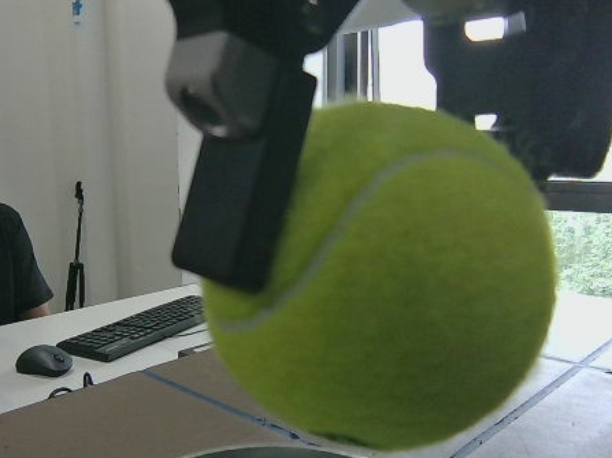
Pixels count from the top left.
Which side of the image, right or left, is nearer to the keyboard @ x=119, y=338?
left

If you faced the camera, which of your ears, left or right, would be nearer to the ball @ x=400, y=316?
left

